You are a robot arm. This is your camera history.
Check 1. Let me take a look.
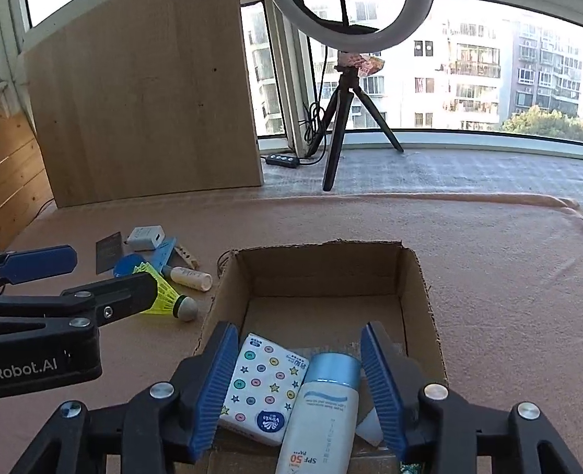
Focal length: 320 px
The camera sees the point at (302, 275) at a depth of 31cm.
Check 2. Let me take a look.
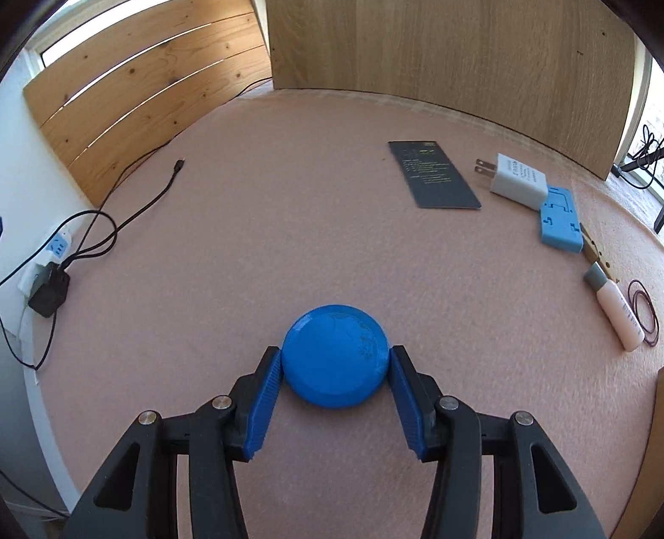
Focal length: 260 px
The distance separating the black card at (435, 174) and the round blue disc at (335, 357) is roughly 17cm.
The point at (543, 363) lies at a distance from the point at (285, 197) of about 21cm.
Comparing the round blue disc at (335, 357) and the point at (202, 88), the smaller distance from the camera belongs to the round blue disc at (335, 357).
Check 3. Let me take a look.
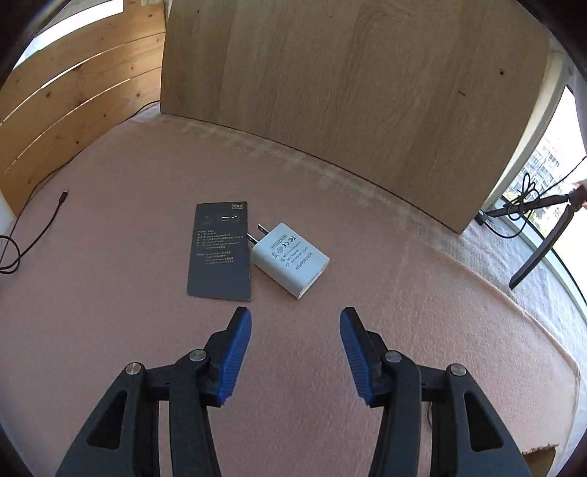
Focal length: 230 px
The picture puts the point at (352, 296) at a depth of 17cm.
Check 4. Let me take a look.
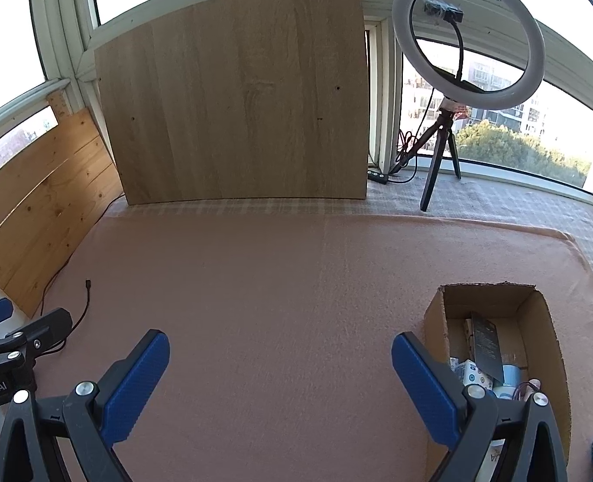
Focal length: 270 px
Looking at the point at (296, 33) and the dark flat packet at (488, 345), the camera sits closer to the dark flat packet at (488, 345).
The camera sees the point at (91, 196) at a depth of 52cm.
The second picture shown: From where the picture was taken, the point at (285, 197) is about 20cm away.
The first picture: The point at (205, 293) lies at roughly 36cm from the camera.
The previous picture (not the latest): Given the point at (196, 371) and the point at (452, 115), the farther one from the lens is the point at (452, 115).
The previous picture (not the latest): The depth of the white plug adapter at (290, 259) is 16cm.
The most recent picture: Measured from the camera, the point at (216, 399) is 25cm away.
